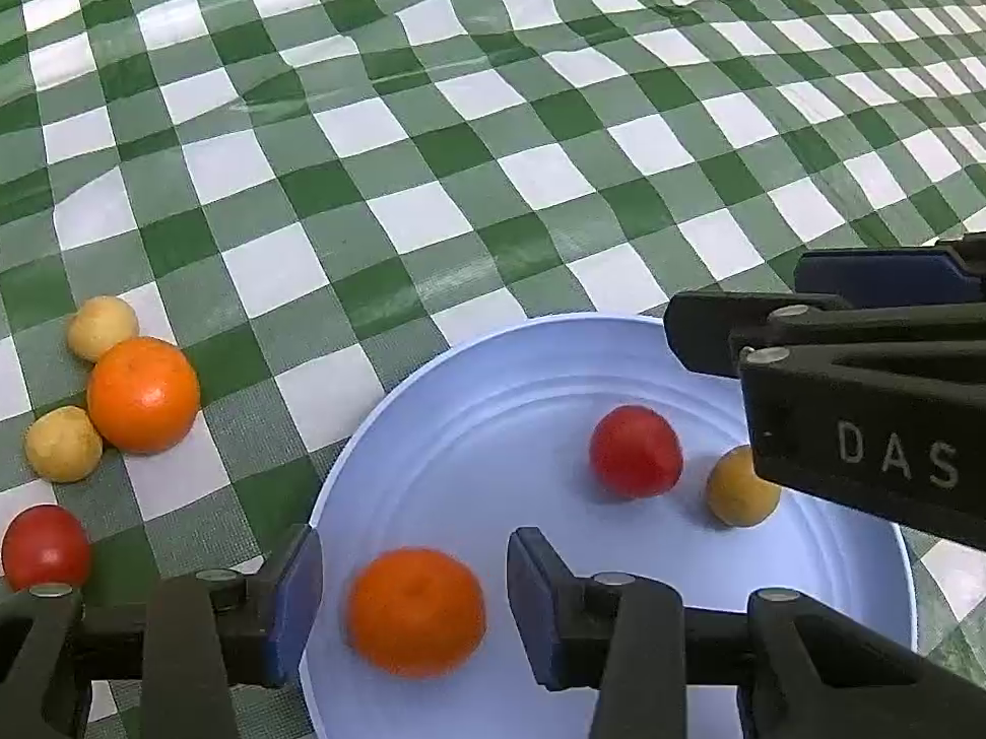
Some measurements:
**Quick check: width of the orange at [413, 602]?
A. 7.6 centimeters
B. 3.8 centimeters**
B.

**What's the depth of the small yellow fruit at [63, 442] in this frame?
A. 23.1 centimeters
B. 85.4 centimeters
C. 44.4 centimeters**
A.

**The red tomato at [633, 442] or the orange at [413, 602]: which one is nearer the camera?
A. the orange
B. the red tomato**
A.

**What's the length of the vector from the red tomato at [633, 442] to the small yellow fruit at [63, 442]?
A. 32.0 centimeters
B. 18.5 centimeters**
B.

